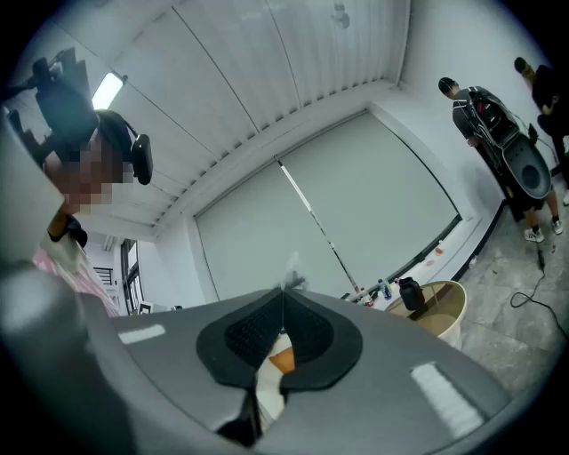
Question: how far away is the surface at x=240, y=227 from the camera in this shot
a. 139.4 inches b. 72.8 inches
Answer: b

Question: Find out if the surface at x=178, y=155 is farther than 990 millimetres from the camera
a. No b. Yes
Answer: b

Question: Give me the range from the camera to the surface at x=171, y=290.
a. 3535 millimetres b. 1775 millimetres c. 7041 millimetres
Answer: b

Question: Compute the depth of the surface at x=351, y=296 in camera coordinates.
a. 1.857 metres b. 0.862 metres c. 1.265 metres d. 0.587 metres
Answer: c

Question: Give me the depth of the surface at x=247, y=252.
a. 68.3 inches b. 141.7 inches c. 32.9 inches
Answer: a

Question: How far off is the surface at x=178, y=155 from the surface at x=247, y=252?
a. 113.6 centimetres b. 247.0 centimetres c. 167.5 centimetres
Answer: c

